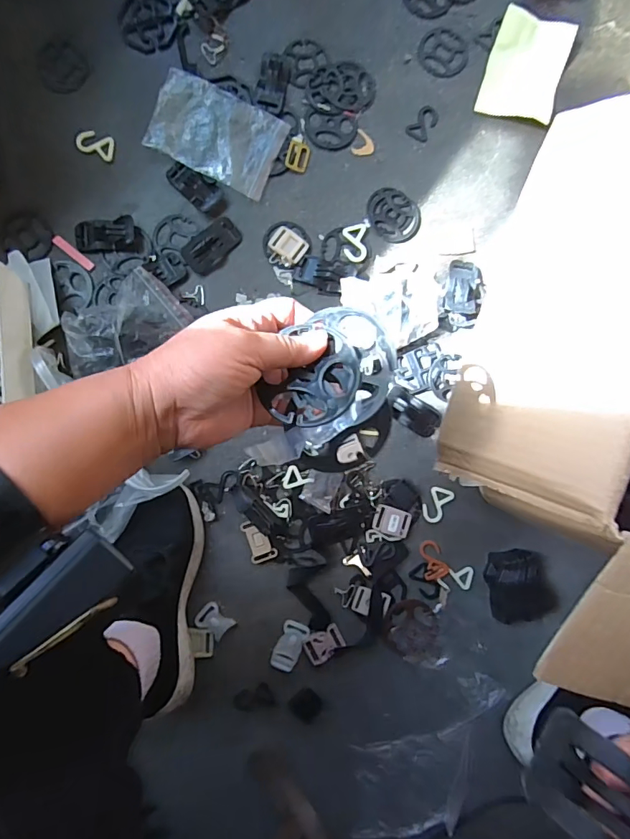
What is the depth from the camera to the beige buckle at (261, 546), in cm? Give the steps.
Edges: (246, 522), (260, 564)
Actual size across the line of sight ≈ 5.1 cm
Apparent size = √((260 − 246)² + (564 − 522)²) = 44 px
Focal length ≈ 470 px
Depth = focal length × actual size ÷ apparent size = 470 × 5.1 ÷ 44 = 54.5 cm
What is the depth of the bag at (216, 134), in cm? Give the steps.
Edges: (156, 102), (274, 162)
Actual size across the line of sight ≈ 15.4 cm
Apparent size = √((274 − 156)² + (162 − 102)²) = 132 px
Depth = focal length × actual size ÷ apparent size = 470 × 15.4 ÷ 132 = 54.8 cm
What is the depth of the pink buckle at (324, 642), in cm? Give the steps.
Edges: (305, 654), (341, 634)
Actual size across the line of sight ≈ 4.8 cm
Apparent size = √((341 − 305)² + (654 − 634)²) = 41 px
Depth = focal length × actual size ÷ apparent size = 470 × 4.8 ÷ 41 = 55.0 cm
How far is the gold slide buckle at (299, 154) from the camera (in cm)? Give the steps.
Edges: (301, 135), (291, 172)
Actual size across the line of sight ≈ 4.4 cm
Apparent size = √((301 − 291)² + (172 − 135)²) = 38 px
Depth = focal length × actual size ÷ apparent size = 470 × 4.4 ÷ 38 = 54.4 cm
